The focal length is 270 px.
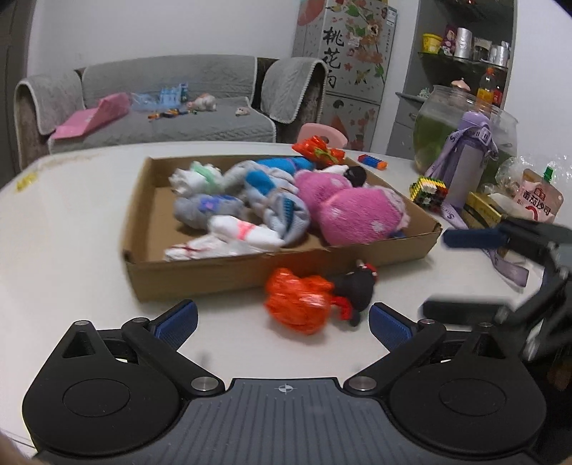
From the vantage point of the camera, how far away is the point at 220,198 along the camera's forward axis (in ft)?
0.862

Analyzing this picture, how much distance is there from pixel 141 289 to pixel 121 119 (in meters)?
1.285

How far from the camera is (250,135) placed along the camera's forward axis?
114.7 centimetres

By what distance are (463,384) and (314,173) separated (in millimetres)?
281

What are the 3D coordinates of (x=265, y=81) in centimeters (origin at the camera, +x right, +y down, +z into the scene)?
(-12.8, -97.2, 137.9)

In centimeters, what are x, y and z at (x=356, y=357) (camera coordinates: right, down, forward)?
(5.2, 8.3, 18.4)

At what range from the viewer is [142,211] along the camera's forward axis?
244mm

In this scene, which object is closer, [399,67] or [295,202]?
[295,202]

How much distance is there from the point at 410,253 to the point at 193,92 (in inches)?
62.95

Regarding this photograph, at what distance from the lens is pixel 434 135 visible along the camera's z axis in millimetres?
538

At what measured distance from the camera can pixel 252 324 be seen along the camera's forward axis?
0.198 m

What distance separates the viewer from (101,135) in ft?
3.026

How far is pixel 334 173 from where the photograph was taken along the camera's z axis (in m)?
0.301

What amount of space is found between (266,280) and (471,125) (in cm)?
44.8

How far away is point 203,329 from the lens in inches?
7.32

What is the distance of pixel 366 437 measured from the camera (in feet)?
0.141

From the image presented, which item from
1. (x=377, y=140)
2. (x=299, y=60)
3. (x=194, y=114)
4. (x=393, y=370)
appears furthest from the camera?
(x=377, y=140)

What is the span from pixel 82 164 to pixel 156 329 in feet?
1.698

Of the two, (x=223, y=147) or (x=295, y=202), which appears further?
(x=223, y=147)

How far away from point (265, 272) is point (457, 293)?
22.0cm

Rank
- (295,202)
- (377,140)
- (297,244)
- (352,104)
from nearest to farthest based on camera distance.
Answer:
(295,202)
(297,244)
(352,104)
(377,140)

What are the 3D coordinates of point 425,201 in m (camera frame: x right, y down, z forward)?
(0.242, -0.077, 0.423)

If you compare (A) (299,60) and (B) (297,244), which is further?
(A) (299,60)
